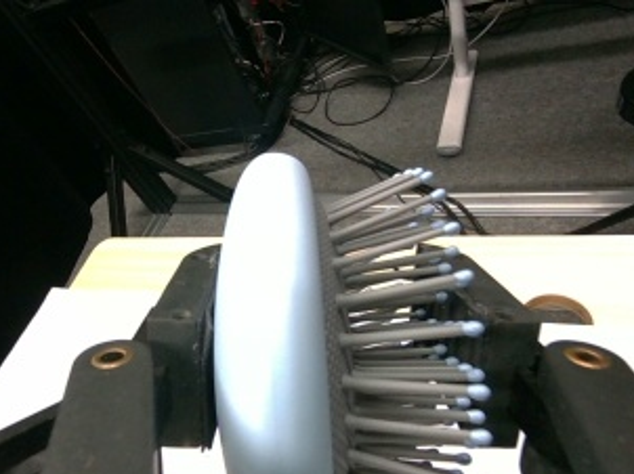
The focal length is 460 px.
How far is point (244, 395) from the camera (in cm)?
6.6
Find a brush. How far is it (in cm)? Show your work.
Pixel: (351, 418)
Edge pixels: (214, 328), (483, 325)
Span in the image = √((483 − 214)² + (328 − 325)²) = 269 px
True span ≈ 4.3 cm
Distance = focal length × true span / span in the image = 460 × 4.3 / 269 = 7.4 cm
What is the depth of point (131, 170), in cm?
155.3
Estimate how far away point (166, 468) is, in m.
0.37
